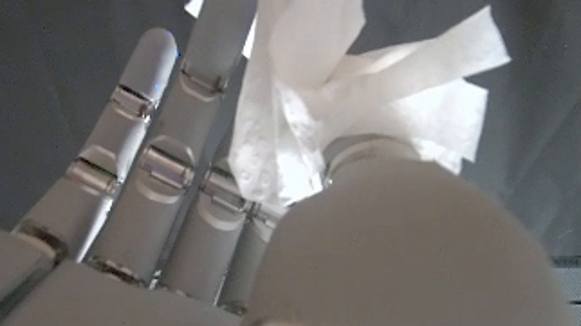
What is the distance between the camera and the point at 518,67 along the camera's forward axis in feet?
2.04

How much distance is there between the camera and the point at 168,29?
50.2cm

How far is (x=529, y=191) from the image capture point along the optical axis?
2.517ft

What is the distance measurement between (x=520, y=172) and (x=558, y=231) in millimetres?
189

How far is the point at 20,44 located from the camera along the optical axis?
0.47 metres

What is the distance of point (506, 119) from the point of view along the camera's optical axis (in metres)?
0.67

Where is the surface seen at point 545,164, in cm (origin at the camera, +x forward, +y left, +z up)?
(73.6, -39.0, -0.9)

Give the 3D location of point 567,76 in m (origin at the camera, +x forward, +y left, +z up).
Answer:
(0.642, -0.360, 0.103)

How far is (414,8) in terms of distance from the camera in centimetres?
55.1

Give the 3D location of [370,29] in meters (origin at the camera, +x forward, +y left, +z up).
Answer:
(0.558, -0.094, 0.154)

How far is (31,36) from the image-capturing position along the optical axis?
1.551 feet

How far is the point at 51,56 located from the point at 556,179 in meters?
0.80

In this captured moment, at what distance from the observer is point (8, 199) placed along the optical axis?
0.62m

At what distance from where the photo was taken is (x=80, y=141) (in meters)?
0.58
